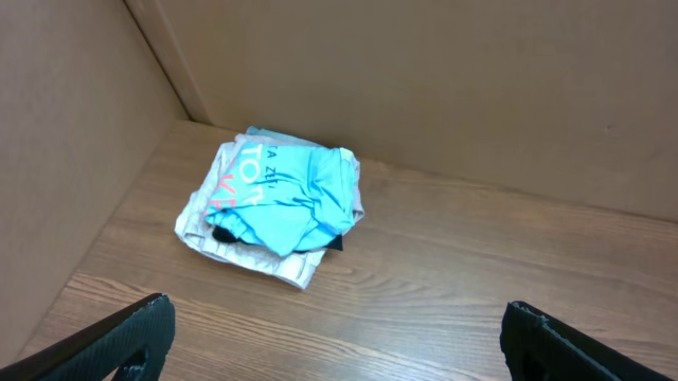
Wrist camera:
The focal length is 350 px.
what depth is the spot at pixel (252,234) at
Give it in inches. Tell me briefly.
It's 20.2 in away.

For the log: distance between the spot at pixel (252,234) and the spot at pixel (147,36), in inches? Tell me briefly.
Close to 16.3 in.

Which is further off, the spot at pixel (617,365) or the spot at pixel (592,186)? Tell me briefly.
The spot at pixel (592,186), I'd say.

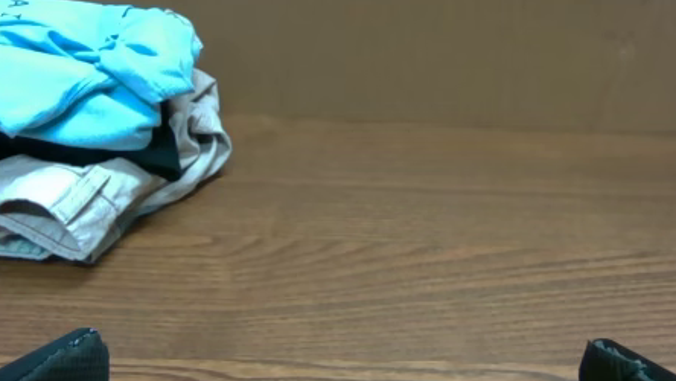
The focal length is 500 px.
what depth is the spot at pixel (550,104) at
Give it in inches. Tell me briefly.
It's 23.9 in away.

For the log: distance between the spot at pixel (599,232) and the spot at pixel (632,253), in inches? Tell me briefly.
Close to 1.3 in.

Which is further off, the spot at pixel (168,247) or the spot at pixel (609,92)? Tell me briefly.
The spot at pixel (609,92), I'd say.

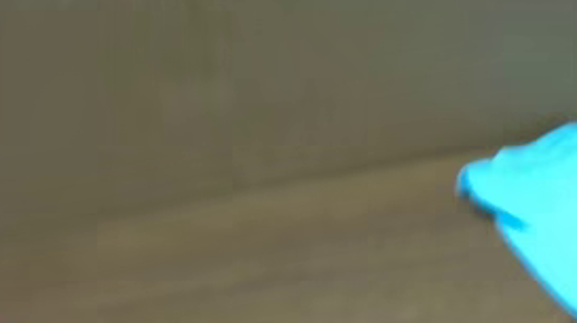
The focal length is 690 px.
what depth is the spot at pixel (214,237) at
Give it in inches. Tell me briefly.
It's 23.6 in away.

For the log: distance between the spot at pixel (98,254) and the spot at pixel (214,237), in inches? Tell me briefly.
Close to 4.1 in.

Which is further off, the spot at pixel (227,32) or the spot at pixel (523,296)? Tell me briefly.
The spot at pixel (227,32), I'd say.

